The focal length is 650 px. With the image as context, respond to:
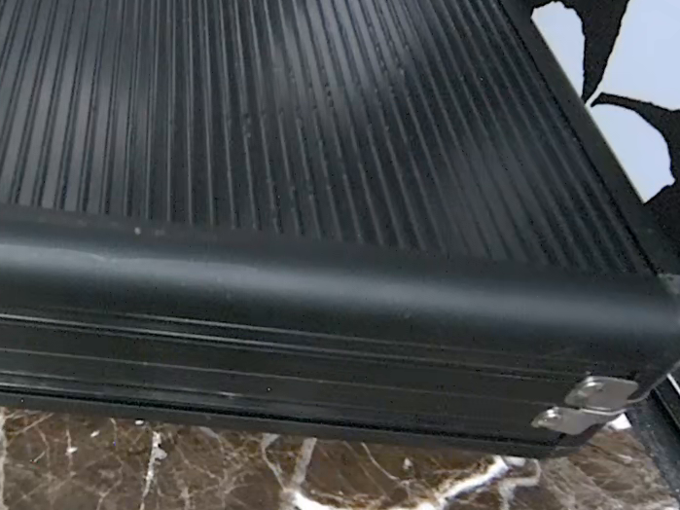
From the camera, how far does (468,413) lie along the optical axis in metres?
0.19

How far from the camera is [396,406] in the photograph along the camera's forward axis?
180 millimetres

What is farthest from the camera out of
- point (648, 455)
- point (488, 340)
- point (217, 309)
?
point (648, 455)

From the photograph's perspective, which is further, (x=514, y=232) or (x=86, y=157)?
(x=514, y=232)

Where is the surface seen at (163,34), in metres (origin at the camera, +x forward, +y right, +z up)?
(0.196, -0.053, 0.061)

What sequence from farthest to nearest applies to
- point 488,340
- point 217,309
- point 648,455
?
point 648,455
point 488,340
point 217,309

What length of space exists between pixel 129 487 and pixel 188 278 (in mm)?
63

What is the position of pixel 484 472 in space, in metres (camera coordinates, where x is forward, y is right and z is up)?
(0.219, 0.043, -0.064)

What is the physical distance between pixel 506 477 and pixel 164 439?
0.11 meters

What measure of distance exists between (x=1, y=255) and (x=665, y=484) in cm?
22.1

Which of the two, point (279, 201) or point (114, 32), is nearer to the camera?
point (279, 201)

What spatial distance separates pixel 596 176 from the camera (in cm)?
21.2

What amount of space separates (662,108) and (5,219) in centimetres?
34.0

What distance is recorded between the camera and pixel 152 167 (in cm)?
15.6

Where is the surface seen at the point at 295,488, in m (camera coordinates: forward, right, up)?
(0.188, -0.013, -0.063)

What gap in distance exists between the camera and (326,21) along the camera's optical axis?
22.9 centimetres

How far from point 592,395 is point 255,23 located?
0.14 meters

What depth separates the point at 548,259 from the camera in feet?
0.60

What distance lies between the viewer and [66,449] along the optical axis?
16.6 centimetres

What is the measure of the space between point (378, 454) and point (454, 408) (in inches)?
1.36

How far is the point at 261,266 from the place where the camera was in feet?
0.49

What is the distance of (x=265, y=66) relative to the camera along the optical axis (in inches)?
7.89

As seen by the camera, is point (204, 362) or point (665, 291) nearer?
point (204, 362)
